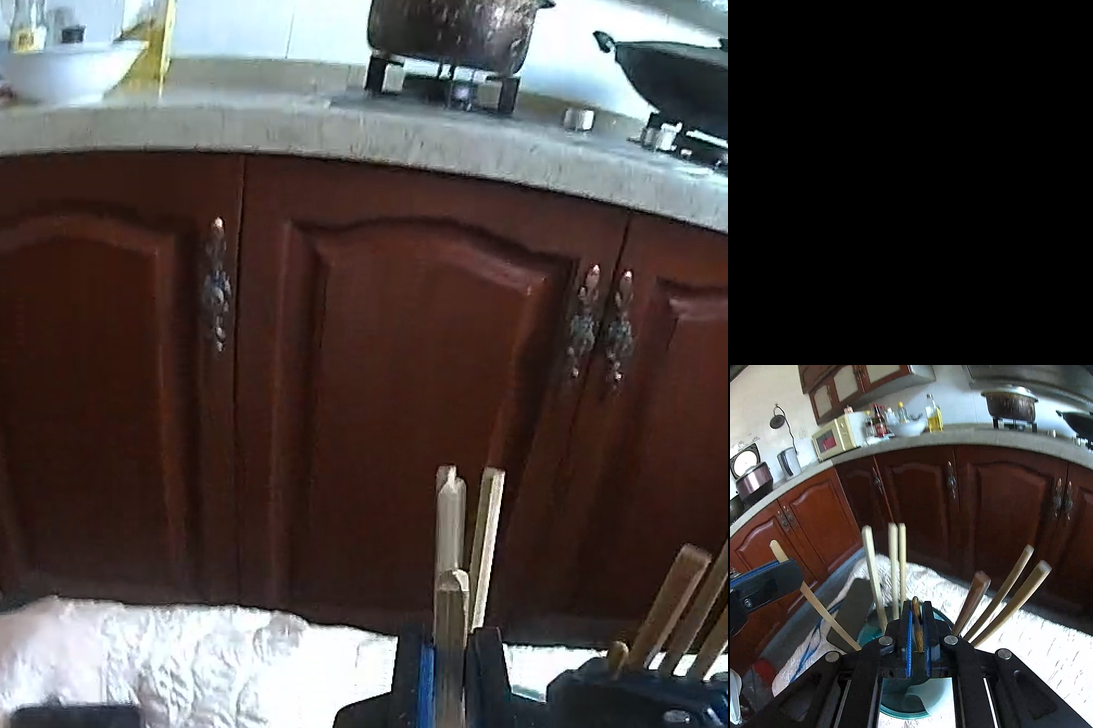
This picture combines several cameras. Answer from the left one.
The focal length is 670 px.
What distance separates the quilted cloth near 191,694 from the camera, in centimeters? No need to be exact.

30 cm

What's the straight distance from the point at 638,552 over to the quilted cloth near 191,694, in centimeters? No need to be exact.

72 cm

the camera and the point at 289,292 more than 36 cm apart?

yes

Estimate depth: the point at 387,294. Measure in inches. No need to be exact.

28 in

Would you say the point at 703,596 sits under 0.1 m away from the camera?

no

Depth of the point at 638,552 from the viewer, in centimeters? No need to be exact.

84 cm

